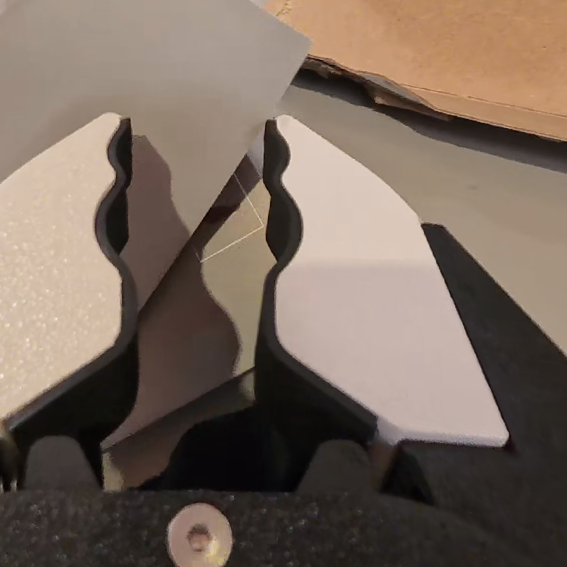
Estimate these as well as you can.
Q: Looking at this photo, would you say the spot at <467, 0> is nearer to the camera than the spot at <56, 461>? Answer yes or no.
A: no
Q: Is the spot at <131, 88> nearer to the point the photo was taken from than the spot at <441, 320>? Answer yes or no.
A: no
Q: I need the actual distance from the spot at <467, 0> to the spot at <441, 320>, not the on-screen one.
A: I'd say 17.0 centimetres.
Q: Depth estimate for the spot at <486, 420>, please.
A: It's about 7.4 centimetres away.
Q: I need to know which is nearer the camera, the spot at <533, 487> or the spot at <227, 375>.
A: The spot at <533, 487> is closer to the camera.
